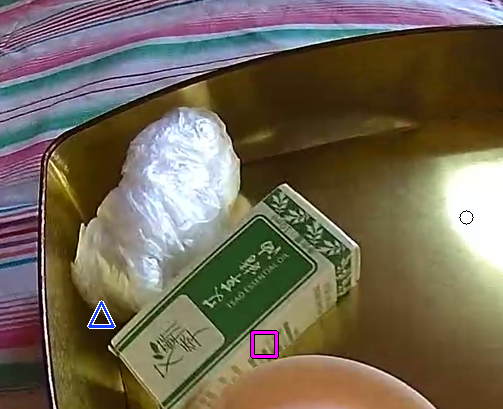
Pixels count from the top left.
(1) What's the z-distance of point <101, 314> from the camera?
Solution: Depth: 14.7cm.
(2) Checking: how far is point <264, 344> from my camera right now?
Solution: About 13.0cm.
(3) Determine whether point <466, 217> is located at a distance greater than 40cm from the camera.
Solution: No.
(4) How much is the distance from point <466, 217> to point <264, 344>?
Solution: I get 10.1cm.
